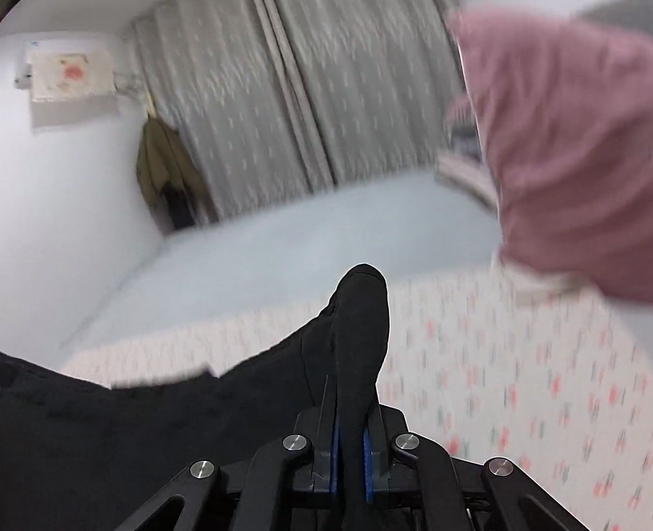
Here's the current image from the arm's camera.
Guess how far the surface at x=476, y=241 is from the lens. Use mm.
I'd say 495 mm.

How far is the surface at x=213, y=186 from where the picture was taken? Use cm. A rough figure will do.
Around 227 cm.

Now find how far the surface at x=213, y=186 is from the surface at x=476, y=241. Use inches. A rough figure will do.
I get 87 in.

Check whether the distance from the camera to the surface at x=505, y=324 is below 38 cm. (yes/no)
yes

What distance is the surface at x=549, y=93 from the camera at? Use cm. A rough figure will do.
The depth is 22 cm.

